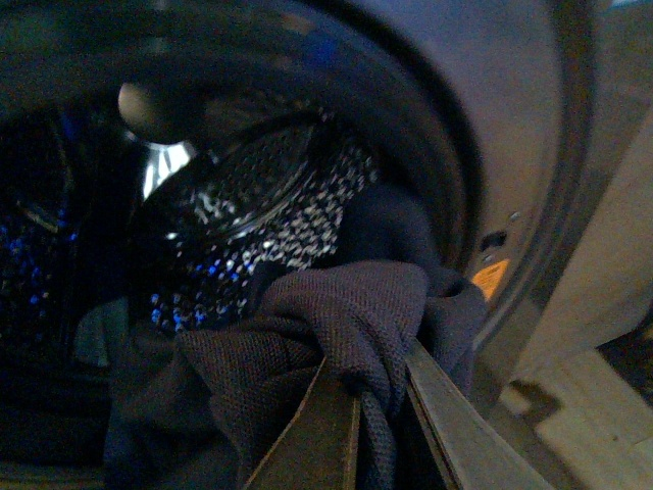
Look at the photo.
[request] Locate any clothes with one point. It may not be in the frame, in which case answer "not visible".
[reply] (348,316)
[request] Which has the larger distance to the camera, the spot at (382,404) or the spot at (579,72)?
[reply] The spot at (579,72) is the farther one.
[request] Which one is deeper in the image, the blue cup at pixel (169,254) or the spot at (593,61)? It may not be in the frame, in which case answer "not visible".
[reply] not visible
